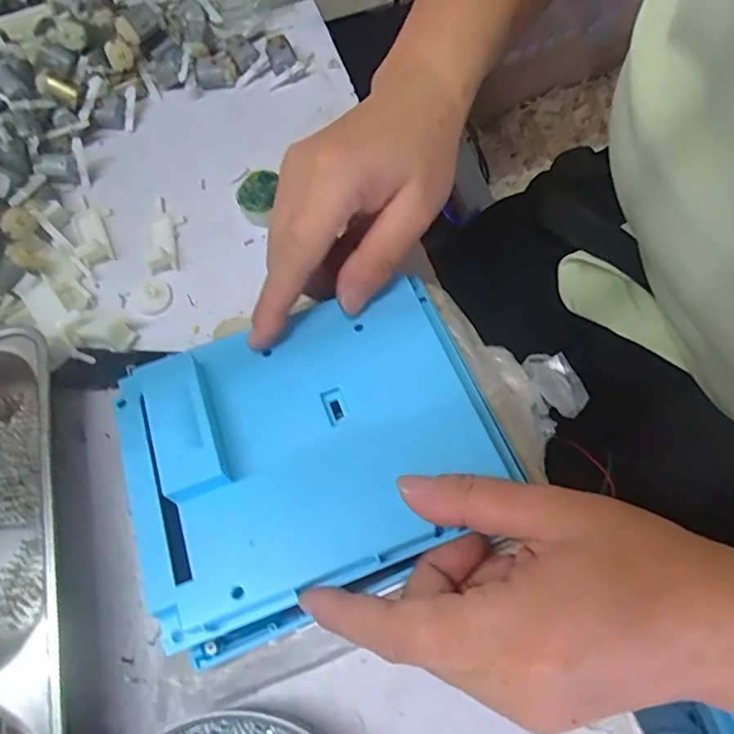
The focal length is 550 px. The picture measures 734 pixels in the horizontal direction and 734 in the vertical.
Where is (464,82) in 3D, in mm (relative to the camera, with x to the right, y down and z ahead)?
(48, -140, 270)

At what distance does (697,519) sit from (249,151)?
0.379 m

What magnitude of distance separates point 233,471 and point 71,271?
0.208 metres

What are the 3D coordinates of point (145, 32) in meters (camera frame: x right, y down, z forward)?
(-0.157, -0.237, 0.390)

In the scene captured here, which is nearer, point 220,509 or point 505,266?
point 220,509

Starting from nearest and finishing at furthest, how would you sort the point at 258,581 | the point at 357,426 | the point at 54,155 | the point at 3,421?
the point at 258,581 → the point at 357,426 → the point at 3,421 → the point at 54,155

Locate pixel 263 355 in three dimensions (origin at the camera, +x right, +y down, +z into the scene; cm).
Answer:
(-4.8, -0.6, 25.6)

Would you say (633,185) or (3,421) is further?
(3,421)

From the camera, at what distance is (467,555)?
22.1 cm

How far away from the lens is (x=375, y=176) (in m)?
0.237

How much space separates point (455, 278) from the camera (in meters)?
0.410

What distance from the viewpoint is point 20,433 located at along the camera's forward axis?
309 mm

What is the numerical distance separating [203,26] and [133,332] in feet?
0.797

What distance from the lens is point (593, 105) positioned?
0.972m

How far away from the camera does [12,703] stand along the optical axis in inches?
9.50

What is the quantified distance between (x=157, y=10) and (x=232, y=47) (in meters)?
0.064

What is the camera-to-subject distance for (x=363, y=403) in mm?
242

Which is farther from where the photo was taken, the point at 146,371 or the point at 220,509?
the point at 146,371

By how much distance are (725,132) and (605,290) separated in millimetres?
162

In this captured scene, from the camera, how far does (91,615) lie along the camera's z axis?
0.918 ft

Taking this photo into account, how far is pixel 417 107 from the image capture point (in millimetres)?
258

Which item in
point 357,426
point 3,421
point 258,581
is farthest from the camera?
point 3,421
